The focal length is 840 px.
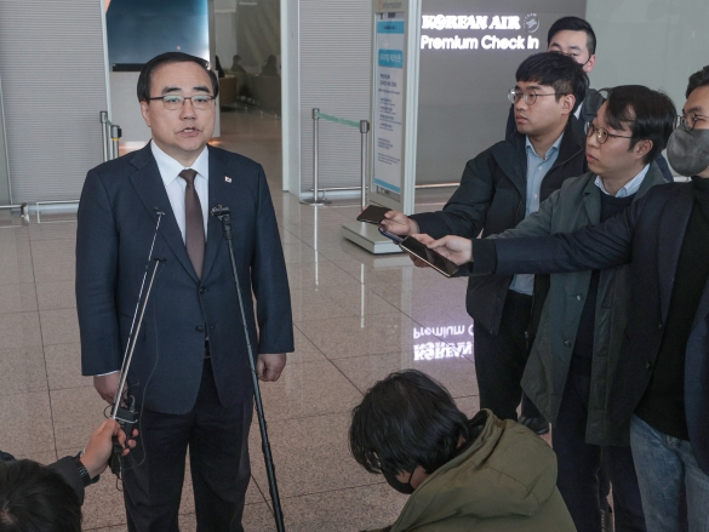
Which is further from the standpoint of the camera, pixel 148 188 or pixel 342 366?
pixel 342 366

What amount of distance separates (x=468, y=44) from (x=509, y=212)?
22.9 ft

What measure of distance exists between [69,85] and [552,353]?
7505 mm

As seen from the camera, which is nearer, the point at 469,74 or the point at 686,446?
the point at 686,446

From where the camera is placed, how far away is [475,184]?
10.5 ft

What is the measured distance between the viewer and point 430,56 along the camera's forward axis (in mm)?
9619

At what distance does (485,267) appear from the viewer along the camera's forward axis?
2.62 metres

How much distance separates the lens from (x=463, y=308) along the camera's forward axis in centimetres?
589

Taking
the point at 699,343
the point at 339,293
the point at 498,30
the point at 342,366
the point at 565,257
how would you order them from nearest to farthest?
the point at 699,343 → the point at 565,257 → the point at 342,366 → the point at 339,293 → the point at 498,30

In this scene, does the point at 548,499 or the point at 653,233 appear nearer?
the point at 548,499

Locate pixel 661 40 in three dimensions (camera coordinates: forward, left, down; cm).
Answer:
(854, -312, -230)

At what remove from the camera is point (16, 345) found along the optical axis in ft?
16.6

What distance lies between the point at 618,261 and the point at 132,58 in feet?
50.3

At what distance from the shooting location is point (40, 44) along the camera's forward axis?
28.3 feet

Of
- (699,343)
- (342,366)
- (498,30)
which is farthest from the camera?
(498,30)

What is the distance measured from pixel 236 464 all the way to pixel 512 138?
153 centimetres

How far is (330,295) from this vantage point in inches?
242

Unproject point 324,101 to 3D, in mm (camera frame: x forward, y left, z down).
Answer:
(9809, 356, -1936)

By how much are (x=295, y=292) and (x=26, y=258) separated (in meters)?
2.52

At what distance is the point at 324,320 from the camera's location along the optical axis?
5.59m

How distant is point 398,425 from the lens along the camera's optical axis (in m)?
1.76

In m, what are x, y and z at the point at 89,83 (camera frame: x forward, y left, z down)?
(8.90, 2.84, -1.96)

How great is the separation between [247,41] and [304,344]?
16.2 meters
